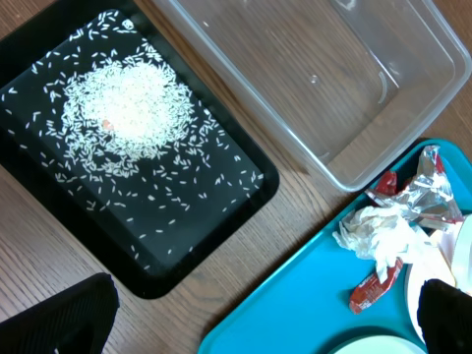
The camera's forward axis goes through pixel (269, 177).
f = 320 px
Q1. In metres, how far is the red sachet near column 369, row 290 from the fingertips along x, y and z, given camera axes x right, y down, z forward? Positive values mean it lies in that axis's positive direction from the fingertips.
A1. (0.120, 0.100, 0.282)

